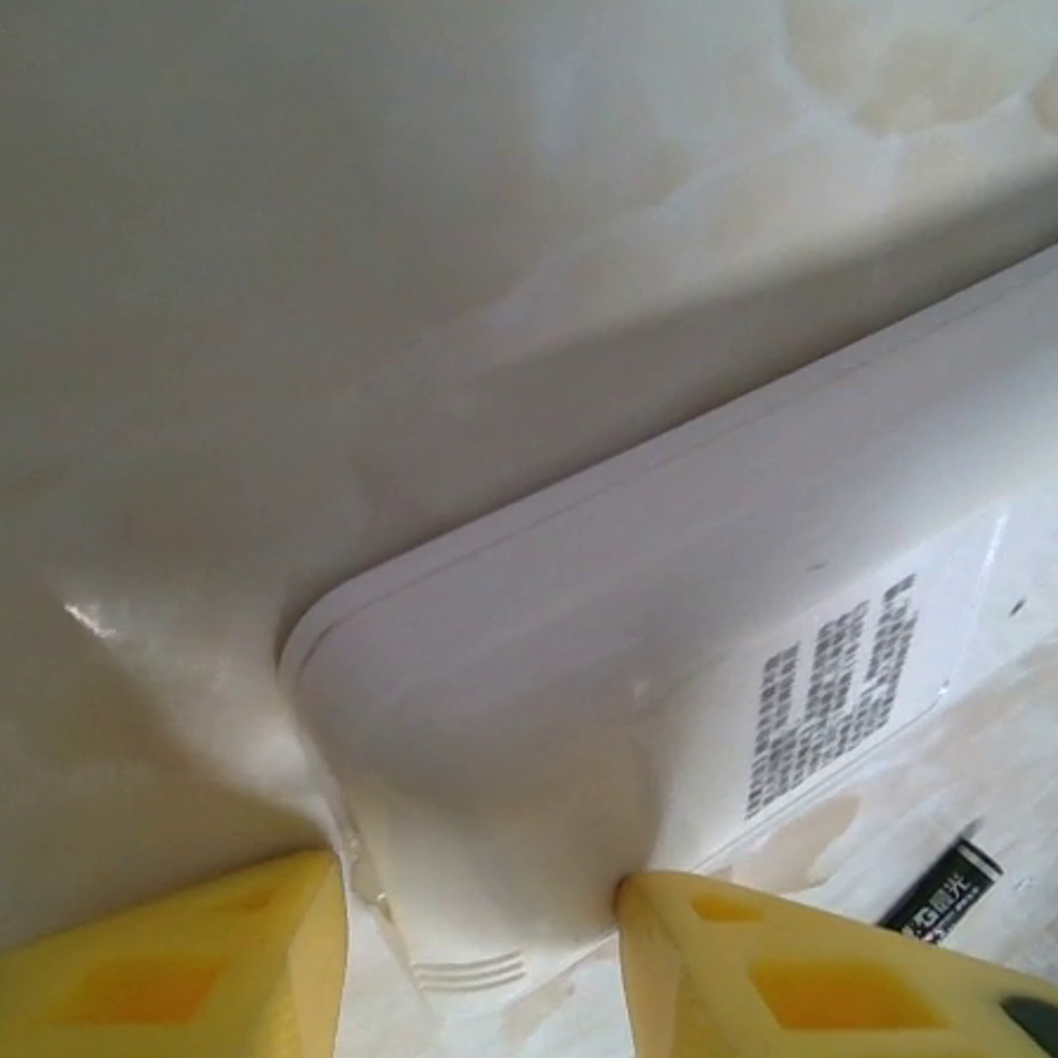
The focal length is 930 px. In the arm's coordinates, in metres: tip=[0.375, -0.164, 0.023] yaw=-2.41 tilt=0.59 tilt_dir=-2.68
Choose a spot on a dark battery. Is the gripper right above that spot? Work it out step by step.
Dark battery: at (962, 872)
Going straight down, the gripper lands at: (485, 899)
Error right in the picture: about 0.127 m
Error up in the picture: about -0.091 m (as if seen from straight overhead; perspective puts the point's pixel above the landing spot)
Picture right, in the arm's axes = (cos(yaw), sin(yaw)) = (cos(-2.41), sin(-2.41)) = (-0.744, -0.668)
Picture up, in the arm's axes = (-sin(yaw), cos(yaw)) = (0.668, -0.744)
Move = error right * picture right + error up * picture up = 0.127 * (-0.744, -0.668) + (-0.091) * (0.668, -0.744) = (-0.155, -0.017) m
Target = tip + move = (0.375, -0.164) + (-0.155, -0.017) = (0.220, -0.181) m
Distance to move = sqrt((-0.155)^2 + (-0.017)^2) = 0.156 m
Lined up (within 0.02 m)? 0.156 >= 0.02, so no
